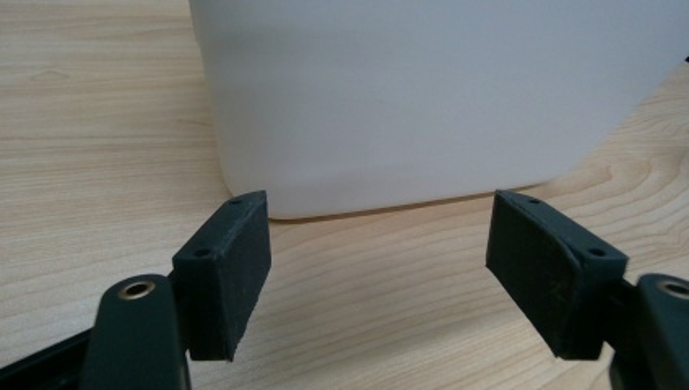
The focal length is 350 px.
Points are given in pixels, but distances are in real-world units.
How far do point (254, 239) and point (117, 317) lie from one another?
35mm

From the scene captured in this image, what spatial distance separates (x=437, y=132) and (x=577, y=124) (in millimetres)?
92

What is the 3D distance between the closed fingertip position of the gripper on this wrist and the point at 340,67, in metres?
0.052

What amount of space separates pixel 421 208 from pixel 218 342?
17.2cm

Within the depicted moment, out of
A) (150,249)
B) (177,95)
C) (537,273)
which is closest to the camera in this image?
(537,273)

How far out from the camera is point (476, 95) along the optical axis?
0.147 m

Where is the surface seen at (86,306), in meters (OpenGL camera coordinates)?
(-0.112, -0.049, -0.152)

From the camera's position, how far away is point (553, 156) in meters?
0.215

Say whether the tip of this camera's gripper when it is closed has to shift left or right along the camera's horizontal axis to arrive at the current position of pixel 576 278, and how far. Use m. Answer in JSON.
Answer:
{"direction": "right", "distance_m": 0.035}

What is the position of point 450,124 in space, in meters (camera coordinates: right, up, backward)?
(0.049, 0.032, -0.158)

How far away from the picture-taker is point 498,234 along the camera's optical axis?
98 mm

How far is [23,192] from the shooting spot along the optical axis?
0.592ft

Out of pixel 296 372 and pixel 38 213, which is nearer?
pixel 296 372

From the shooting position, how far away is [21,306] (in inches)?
5.82

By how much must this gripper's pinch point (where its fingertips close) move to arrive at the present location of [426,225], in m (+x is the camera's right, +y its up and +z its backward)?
(0.041, -0.012, -0.105)

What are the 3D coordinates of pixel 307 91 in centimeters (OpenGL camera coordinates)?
(-1.3, 3.7, -12.5)

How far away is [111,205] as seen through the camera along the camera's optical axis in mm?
185

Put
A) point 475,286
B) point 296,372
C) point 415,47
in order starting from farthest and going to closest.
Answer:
point 475,286
point 296,372
point 415,47

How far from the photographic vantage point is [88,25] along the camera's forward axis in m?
0.283

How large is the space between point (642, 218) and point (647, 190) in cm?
3.6

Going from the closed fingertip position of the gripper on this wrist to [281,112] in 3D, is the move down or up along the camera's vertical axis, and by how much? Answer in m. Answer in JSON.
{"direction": "up", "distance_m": 0.037}

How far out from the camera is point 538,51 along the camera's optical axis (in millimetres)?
136

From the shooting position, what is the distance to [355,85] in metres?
0.127

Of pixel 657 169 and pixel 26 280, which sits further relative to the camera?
pixel 657 169

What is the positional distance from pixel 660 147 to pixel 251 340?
39.3cm

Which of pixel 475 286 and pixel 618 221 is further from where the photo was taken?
pixel 618 221

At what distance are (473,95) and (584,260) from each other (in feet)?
0.315
